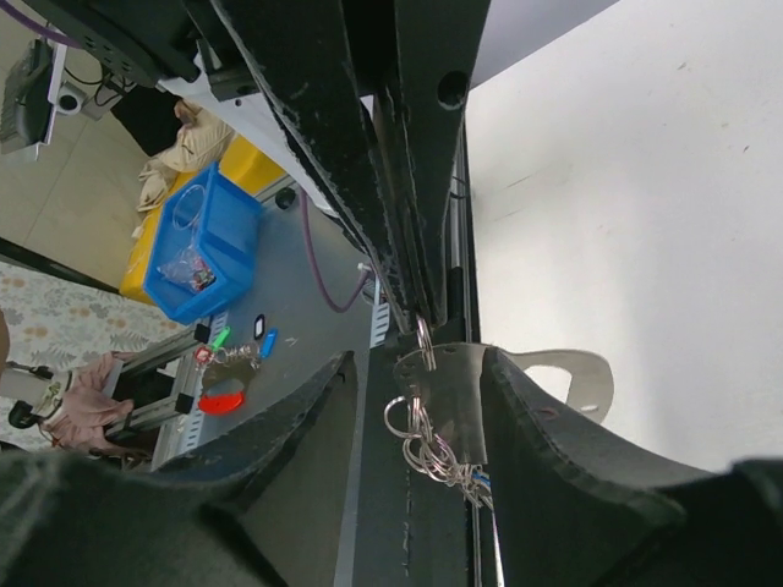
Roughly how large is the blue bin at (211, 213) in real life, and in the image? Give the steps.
True size ≈ 25.8 cm
Opposite edges: (188, 323), (223, 177)
Size in the image = √((223 − 188)² + (323 − 177)²) = 150 px
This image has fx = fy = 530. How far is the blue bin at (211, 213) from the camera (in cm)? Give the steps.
Distance = focal length × true size / size in the image = 530 × 25.8 / 150 = 91.2 cm
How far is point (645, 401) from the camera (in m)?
0.406
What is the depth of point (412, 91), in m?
0.114
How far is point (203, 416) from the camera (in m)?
0.784
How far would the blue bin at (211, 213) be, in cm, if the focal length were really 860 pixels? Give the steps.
Distance = focal length × true size / size in the image = 860 × 25.8 / 150 = 147.9 cm
